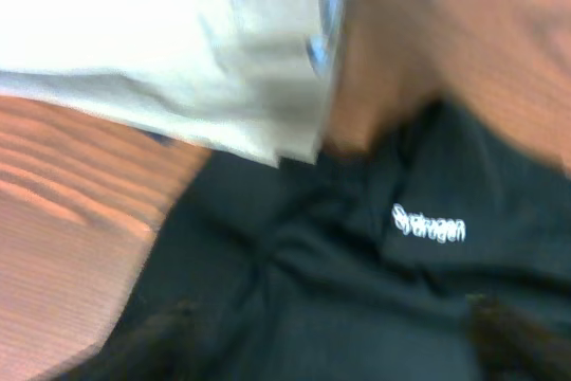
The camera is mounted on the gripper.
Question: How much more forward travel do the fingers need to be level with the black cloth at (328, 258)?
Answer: 13 cm.

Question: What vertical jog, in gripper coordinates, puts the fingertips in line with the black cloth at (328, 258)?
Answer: Down 8 cm.

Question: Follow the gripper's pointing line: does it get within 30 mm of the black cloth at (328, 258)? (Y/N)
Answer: N.

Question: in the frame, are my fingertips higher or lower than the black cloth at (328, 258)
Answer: Lower.

